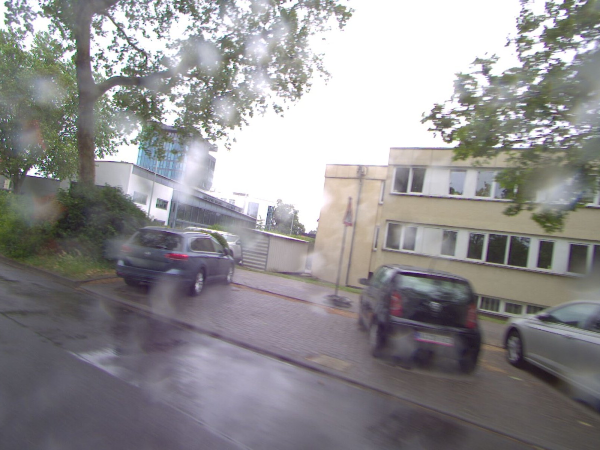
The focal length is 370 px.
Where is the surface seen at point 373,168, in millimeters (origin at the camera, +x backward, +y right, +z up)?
(-23503, 4596, 3425)

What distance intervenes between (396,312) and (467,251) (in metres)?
13.1

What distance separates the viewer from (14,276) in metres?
7.76

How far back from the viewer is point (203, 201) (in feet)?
231

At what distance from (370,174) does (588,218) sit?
446 inches

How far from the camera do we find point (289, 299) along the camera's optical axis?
10426mm

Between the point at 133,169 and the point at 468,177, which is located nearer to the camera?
the point at 468,177

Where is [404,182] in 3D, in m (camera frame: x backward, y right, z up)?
(-18.98, 5.29, 2.07)

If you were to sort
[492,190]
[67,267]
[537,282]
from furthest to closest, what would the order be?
[492,190], [537,282], [67,267]

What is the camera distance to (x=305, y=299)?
10563 mm

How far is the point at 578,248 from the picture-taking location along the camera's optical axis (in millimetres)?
18592

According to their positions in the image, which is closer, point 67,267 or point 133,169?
point 67,267

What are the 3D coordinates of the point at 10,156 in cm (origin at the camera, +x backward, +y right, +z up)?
(-4225, -3376, 768)

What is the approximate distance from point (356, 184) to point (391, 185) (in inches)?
191

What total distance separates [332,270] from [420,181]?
24.7 feet

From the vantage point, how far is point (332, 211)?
24.5 m

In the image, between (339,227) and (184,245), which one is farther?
(339,227)

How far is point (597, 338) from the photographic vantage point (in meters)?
5.07

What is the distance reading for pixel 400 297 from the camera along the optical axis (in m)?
5.73

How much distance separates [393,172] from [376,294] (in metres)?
14.2

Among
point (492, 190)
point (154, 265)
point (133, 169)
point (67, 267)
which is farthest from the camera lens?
point (133, 169)

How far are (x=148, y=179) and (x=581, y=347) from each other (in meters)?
58.4

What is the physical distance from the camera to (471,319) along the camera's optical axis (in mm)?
5548
